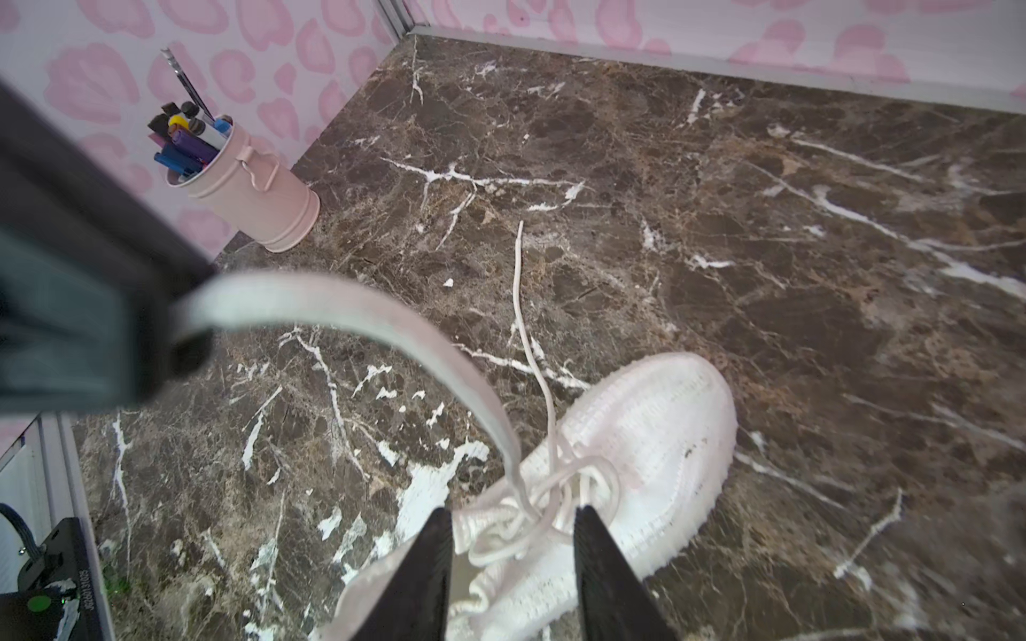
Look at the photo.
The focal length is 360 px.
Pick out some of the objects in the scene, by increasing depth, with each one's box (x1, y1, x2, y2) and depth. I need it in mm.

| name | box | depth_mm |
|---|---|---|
| pen | [171, 128, 218, 165] | 340 |
| pen | [159, 143, 203, 173] | 343 |
| pen | [188, 118, 226, 150] | 345 |
| pink pen holder | [167, 124, 320, 252] | 386 |

